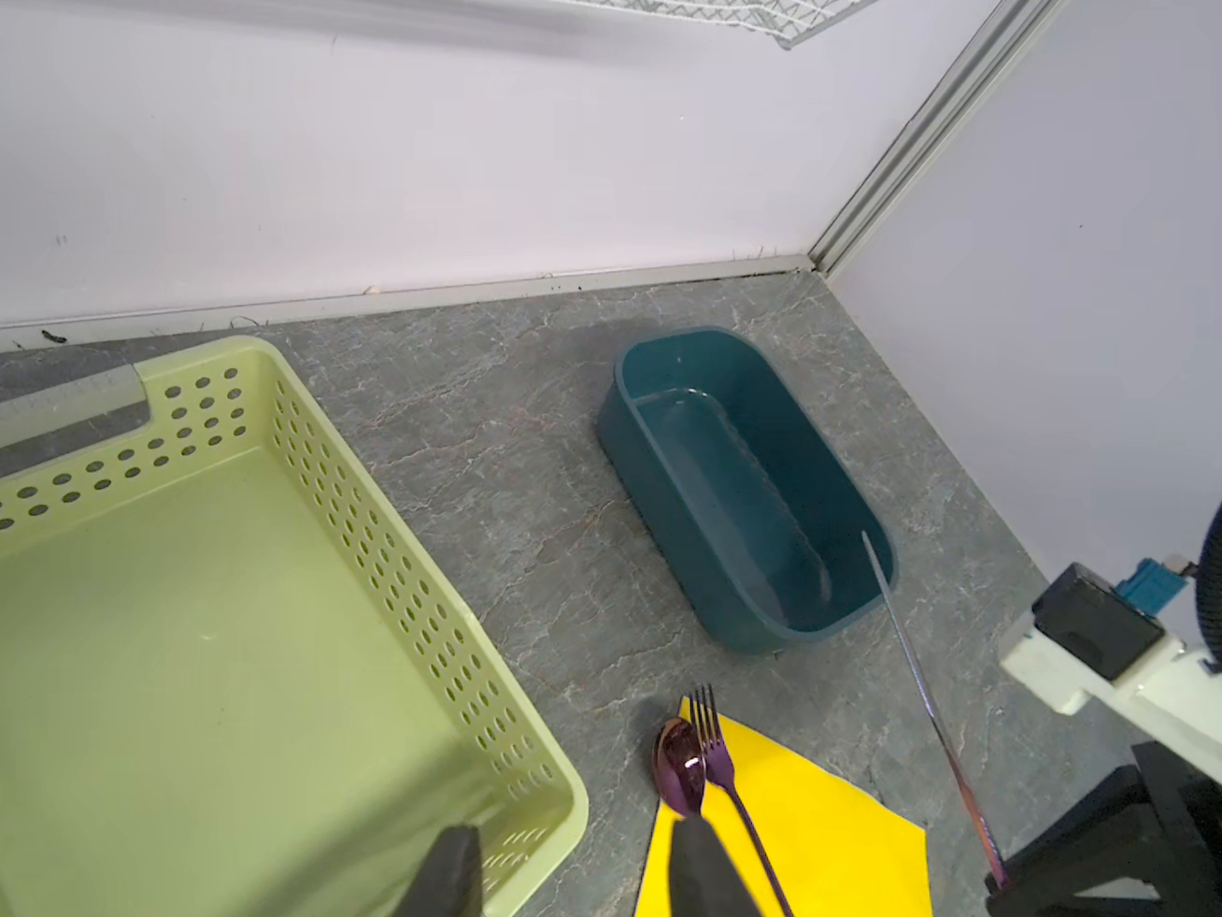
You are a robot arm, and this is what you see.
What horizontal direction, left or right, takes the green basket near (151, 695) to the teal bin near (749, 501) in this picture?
right
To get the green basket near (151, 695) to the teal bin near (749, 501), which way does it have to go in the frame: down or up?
up
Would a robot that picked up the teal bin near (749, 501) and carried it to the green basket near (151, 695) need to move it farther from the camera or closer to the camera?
closer
